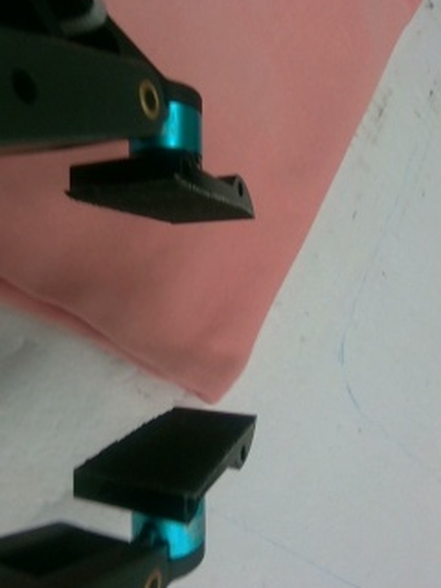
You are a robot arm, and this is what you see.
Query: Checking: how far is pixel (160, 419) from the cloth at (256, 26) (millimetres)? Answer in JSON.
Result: {"value_mm": 178}
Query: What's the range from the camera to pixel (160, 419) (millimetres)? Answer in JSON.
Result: {"value_mm": 108}
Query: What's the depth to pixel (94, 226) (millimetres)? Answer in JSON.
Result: {"value_mm": 135}
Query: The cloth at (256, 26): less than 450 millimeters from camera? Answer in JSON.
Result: {"value": true}
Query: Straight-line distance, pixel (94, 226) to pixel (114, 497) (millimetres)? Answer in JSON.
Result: {"value_mm": 86}
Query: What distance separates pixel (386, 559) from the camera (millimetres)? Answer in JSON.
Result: {"value_mm": 213}
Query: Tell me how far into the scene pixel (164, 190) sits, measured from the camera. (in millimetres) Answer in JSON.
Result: {"value_mm": 78}
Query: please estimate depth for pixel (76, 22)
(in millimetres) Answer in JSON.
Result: {"value_mm": 62}
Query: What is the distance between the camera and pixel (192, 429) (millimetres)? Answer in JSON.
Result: {"value_mm": 100}
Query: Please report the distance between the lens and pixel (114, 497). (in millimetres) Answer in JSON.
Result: {"value_mm": 80}
